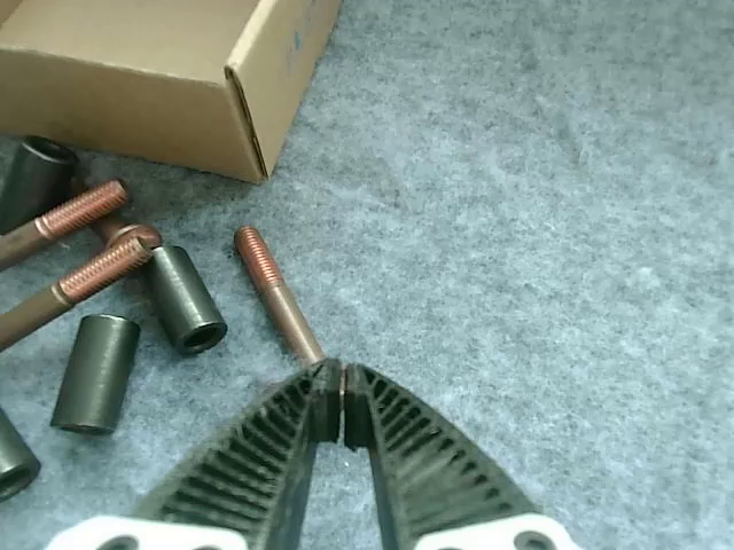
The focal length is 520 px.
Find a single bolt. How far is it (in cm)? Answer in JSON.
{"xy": [276, 292], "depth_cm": 17.5}
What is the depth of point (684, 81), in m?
0.227
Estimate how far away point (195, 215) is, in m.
0.196
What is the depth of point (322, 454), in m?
0.160
